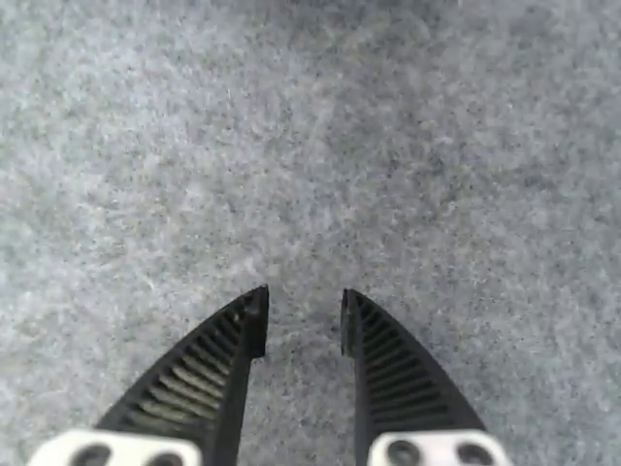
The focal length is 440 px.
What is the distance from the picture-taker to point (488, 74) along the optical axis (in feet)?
0.49

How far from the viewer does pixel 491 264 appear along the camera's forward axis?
14.5 centimetres

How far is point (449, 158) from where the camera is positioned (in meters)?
0.15

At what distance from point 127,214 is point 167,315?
33 millimetres

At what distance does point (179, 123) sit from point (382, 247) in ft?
0.25

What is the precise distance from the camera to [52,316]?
0.13 m

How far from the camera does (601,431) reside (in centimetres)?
14.4

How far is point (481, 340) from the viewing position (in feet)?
0.47

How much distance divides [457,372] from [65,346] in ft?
0.40

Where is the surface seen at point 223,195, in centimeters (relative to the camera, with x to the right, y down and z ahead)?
(-3.0, -1.2, 13.8)

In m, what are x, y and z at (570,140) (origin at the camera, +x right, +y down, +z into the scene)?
(0.086, -0.032, 0.151)

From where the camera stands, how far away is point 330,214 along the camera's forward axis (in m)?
0.14

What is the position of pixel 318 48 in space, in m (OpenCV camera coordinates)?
(0.000, -0.061, 0.145)

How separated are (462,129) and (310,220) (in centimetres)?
6.0

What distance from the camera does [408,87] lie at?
0.479 ft

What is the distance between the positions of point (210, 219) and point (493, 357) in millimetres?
101

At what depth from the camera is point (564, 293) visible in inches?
5.76

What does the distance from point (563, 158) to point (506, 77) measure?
0.03 metres
